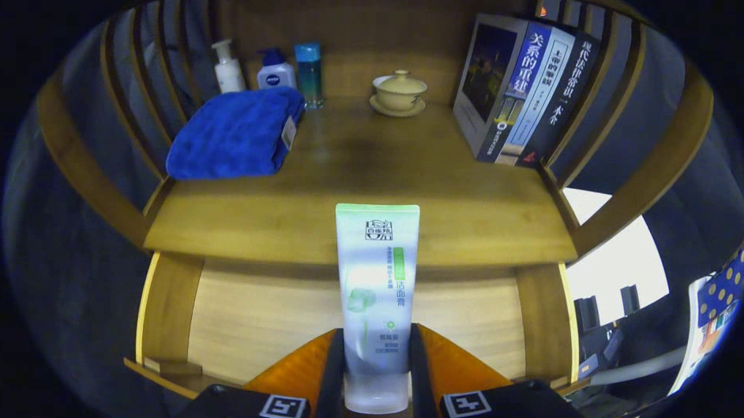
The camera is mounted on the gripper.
the white tube located at (378,229), width
=> Something like 1.4 in.
Estimate the distance from the camera to the blue towel.
=> Around 11.4 in.
Tell me the distance from the viewpoint to the saucer located at (420,104).
=> 16.4 in.
